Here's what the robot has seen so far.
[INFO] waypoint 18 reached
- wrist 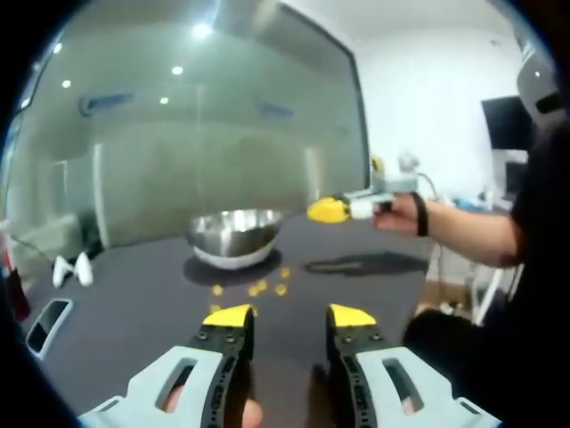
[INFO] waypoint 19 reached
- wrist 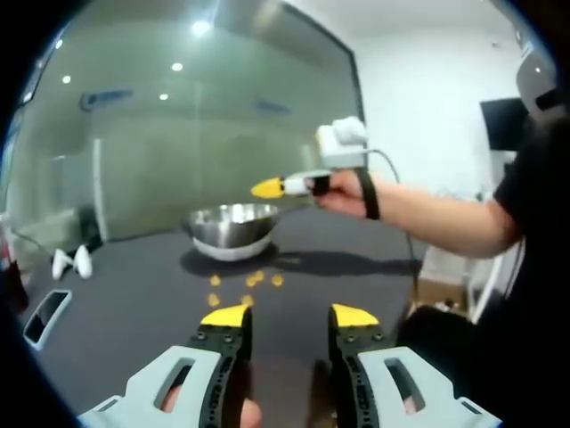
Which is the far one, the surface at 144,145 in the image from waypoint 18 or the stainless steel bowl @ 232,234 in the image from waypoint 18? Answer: the surface at 144,145 in the image from waypoint 18
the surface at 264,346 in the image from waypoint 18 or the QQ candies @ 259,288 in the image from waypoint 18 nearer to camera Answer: the surface at 264,346 in the image from waypoint 18
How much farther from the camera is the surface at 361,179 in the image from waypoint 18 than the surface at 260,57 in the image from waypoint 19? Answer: 72.0 centimetres
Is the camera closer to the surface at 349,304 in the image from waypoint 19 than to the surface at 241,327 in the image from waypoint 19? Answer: no
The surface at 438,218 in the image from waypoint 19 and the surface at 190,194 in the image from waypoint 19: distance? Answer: 74.7 centimetres
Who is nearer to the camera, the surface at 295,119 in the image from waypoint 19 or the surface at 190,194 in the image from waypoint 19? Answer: the surface at 190,194 in the image from waypoint 19
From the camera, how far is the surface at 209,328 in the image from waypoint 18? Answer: 7.2 centimetres
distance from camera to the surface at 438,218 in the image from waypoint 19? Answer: 20.5 centimetres
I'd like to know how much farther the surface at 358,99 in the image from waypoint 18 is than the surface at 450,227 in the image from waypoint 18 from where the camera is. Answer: 110.8 centimetres
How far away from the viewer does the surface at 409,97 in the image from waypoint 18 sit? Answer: 107.1 centimetres
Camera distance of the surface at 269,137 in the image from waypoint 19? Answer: 85.2 centimetres
